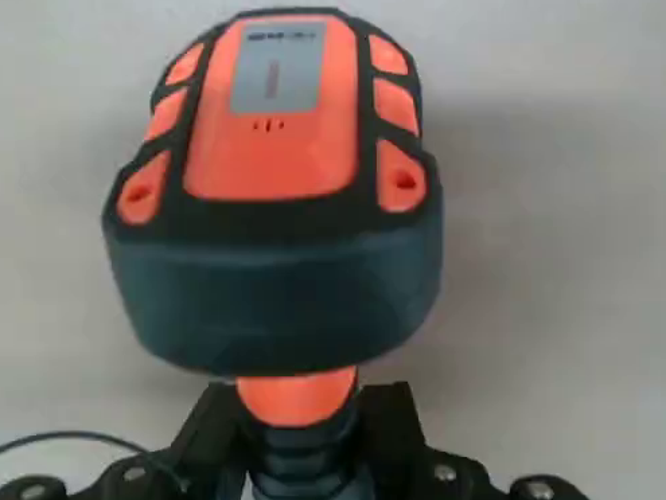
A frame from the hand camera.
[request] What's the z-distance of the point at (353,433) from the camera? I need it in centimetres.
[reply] Its depth is about 12.1 cm.
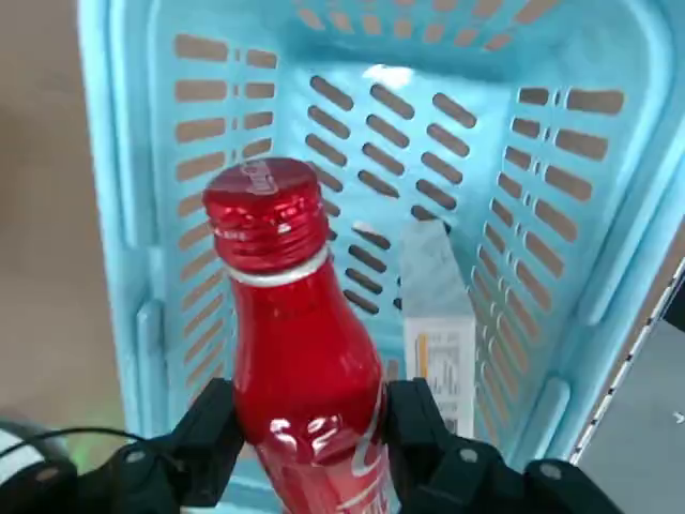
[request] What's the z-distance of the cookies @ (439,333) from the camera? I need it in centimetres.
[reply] Its depth is about 20.7 cm.
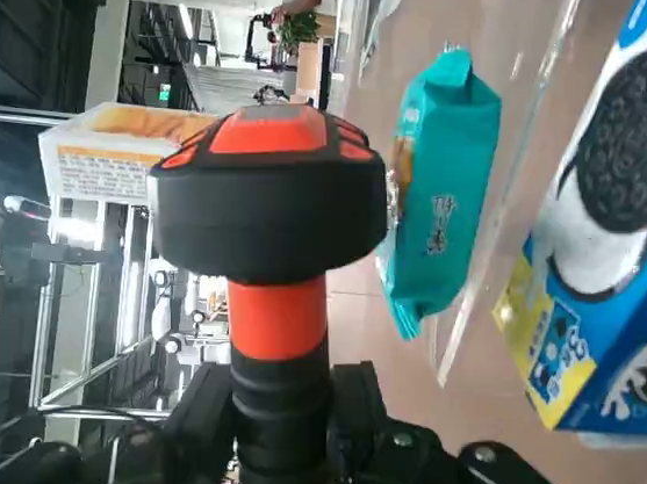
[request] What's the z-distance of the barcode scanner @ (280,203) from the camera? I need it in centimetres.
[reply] Its depth is about 8.6 cm.
